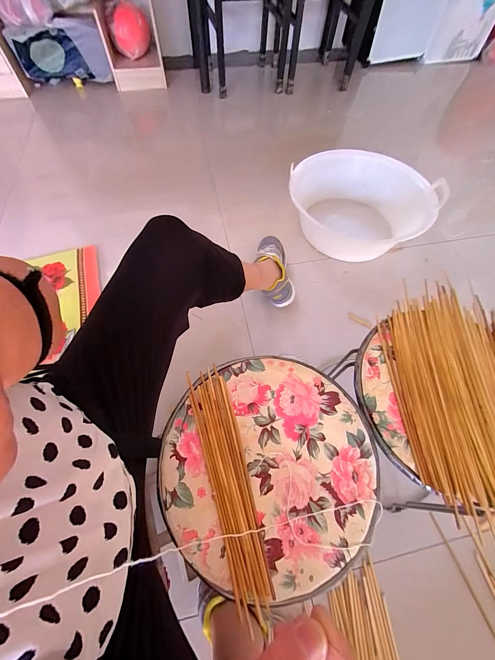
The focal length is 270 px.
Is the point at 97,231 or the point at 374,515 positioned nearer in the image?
the point at 374,515

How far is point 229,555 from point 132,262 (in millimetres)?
426

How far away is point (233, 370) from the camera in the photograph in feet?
1.328

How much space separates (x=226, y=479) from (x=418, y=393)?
0.300m

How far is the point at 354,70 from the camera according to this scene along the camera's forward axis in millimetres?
1681

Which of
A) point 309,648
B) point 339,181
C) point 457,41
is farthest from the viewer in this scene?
point 457,41

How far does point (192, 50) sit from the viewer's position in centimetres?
195.1

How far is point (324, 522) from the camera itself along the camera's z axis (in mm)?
317

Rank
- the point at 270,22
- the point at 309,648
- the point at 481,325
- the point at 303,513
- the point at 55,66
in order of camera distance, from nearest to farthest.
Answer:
the point at 309,648
the point at 303,513
the point at 481,325
the point at 55,66
the point at 270,22

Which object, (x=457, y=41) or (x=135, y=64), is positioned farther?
(x=457, y=41)

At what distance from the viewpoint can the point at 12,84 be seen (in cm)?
137.6

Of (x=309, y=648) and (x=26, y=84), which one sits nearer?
(x=309, y=648)

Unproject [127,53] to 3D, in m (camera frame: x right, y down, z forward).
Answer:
(-0.649, -1.493, 1.451)

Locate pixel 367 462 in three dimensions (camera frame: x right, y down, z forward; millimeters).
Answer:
(155, 172, 348)

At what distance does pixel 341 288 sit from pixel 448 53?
2143mm

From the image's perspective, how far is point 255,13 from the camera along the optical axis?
5.070 feet

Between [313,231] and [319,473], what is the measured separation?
76.0 cm

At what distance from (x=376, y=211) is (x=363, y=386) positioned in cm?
92.6

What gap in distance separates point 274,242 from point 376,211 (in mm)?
508

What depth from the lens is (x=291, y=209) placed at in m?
1.921

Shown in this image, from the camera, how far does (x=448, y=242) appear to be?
0.972 meters

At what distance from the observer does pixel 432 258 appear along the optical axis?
0.936 m

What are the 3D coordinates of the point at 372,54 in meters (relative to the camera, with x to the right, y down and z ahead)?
(0.777, -1.718, 1.675)
